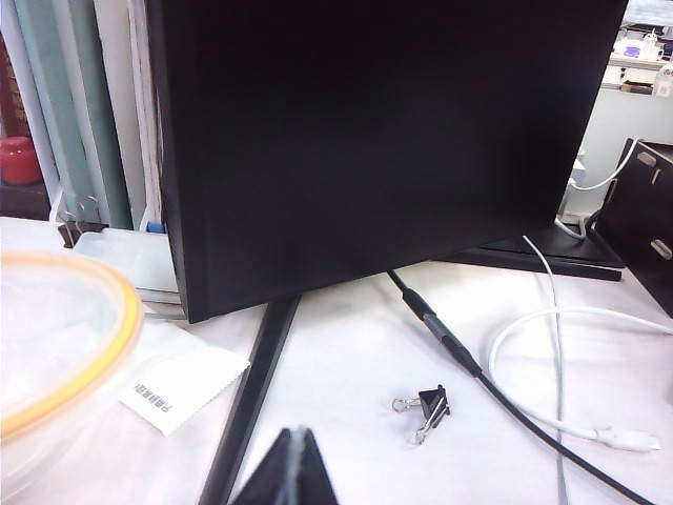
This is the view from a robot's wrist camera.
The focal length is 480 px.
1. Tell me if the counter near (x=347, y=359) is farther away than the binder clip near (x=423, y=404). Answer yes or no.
Yes
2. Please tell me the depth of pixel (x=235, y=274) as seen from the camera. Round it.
0.30m
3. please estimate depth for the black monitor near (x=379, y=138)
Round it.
0.31m
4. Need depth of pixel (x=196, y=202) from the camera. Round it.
0.27m
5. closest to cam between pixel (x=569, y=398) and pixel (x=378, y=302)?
Pixel (x=569, y=398)
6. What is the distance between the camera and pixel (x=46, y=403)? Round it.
0.20m
